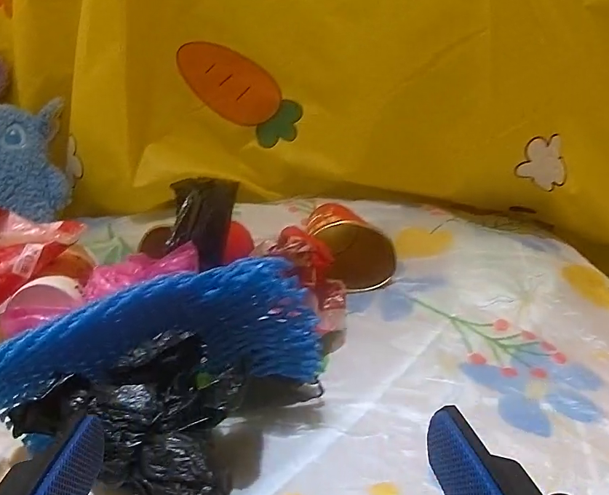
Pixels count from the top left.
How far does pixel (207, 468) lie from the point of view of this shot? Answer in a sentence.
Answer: From the viewpoint of this photo, pixel (207, 468) is 0.152 m away.
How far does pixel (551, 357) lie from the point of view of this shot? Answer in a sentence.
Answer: From the viewpoint of this photo, pixel (551, 357) is 0.284 m away.
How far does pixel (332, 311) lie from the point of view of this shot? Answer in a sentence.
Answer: From the viewpoint of this photo, pixel (332, 311) is 0.296 m away.
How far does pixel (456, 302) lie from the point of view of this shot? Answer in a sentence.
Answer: From the viewpoint of this photo, pixel (456, 302) is 0.353 m away.
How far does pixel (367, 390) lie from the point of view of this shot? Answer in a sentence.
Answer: From the viewpoint of this photo, pixel (367, 390) is 0.260 m away.
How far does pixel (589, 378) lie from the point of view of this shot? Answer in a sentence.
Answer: From the viewpoint of this photo, pixel (589, 378) is 0.262 m away.
